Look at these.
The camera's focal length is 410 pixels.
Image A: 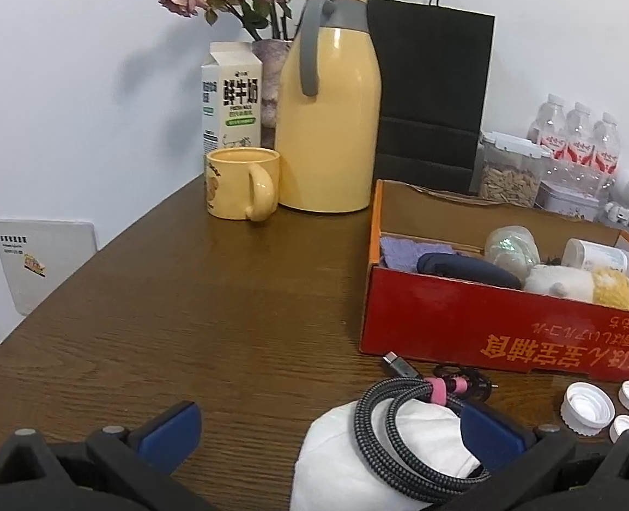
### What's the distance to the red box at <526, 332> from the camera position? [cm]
24.9

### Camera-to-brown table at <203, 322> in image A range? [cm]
31.0

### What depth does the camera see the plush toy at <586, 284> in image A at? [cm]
30.7

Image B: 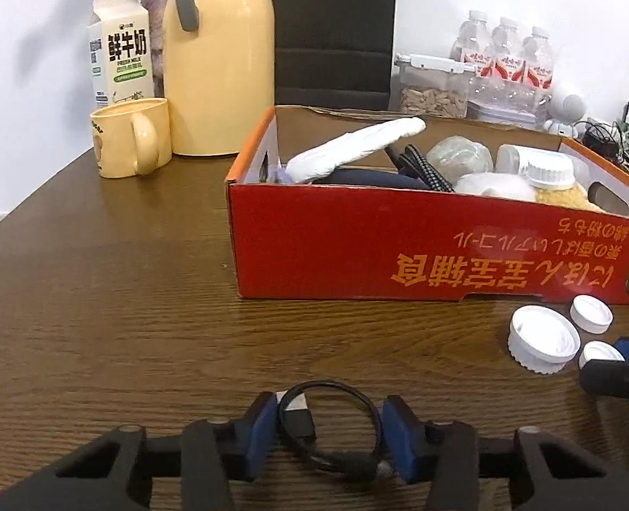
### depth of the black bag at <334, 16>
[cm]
51.2

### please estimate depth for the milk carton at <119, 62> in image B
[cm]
46.7

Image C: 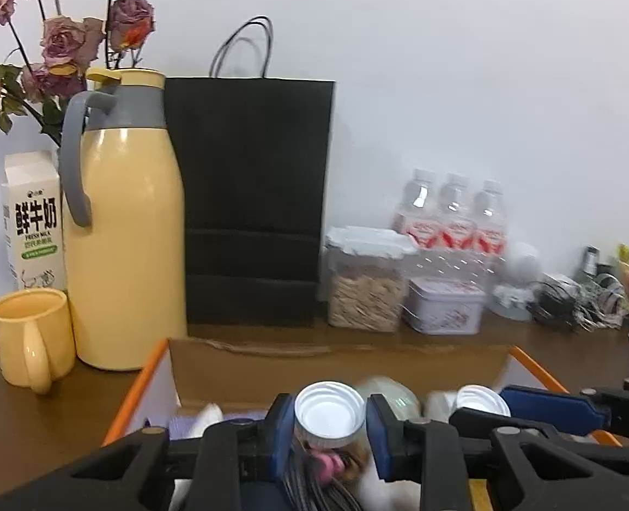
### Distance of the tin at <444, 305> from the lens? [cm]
54.7

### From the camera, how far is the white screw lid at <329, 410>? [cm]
14.5

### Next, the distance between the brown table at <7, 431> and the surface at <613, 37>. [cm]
114.2

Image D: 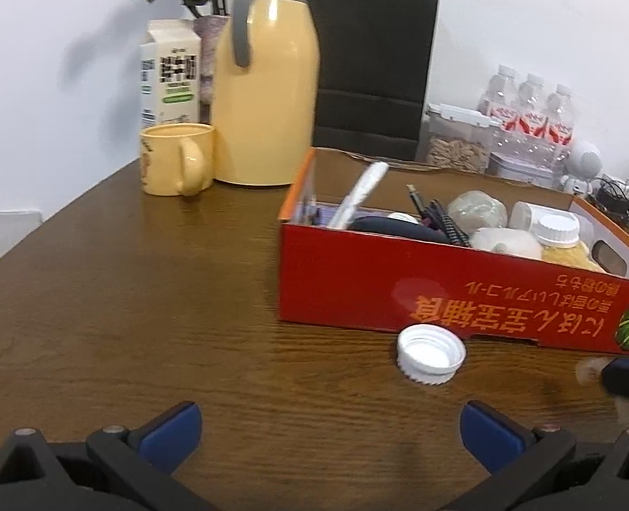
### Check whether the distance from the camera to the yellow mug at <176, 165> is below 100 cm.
yes

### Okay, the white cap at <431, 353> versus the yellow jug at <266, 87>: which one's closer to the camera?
white cap

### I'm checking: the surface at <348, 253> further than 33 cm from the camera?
no

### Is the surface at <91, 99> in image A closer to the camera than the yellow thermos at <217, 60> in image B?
no

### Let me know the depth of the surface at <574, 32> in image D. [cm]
59.1

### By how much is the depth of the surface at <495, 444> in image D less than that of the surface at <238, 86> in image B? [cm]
33.5

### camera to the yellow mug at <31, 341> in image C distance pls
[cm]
29.9

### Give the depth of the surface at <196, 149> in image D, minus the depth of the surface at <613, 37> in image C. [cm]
-16.5

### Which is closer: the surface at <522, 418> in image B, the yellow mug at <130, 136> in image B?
surface at <522, 418> in image B

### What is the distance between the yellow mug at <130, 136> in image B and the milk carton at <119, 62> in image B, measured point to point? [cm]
17.0

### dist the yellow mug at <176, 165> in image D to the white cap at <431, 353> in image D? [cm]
36.1

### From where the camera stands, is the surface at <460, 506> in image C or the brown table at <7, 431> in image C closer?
surface at <460, 506> in image C

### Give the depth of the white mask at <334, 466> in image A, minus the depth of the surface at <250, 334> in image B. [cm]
-2.9

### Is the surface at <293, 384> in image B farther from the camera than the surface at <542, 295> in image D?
no

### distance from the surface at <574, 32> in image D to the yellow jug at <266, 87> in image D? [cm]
62.5

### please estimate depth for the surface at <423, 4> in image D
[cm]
51.6

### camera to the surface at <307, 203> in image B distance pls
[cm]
19.5

